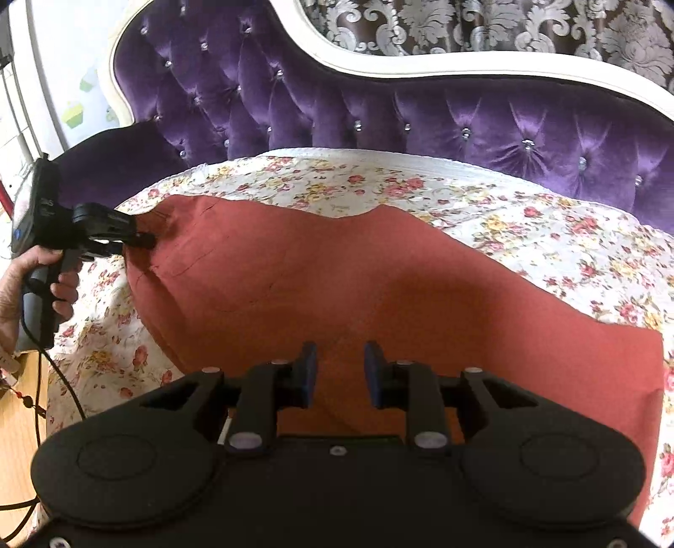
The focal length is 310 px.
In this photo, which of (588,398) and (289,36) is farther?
(289,36)

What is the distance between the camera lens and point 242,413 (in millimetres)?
66

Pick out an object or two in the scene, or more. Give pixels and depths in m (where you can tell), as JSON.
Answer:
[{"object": "tufted purple backrest", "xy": [463, 114], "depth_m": 0.386}, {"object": "wooden floor", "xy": [16, 438]}, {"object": "cable", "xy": [65, 381]}, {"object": "floral sheet", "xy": [568, 235], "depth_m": 0.293}]

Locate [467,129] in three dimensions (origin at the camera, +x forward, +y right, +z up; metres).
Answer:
(0.394, 0.184, 0.226)

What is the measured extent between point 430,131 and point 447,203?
148mm

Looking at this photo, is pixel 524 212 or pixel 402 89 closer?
pixel 524 212

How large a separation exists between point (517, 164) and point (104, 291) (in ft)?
1.95

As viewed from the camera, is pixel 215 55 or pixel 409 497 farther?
pixel 215 55

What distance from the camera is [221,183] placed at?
52.0 centimetres

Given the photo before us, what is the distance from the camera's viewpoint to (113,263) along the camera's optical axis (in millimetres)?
394

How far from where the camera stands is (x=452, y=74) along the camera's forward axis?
37.5cm

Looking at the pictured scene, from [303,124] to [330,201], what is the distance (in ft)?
0.76

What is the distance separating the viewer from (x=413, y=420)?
65mm

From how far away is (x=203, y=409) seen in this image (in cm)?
6.7

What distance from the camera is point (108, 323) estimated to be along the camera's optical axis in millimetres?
276

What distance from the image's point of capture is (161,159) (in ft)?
1.87

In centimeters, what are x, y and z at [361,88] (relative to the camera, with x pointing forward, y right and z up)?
(45.0, 3.3, 32.3)

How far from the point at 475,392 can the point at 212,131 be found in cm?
68.8
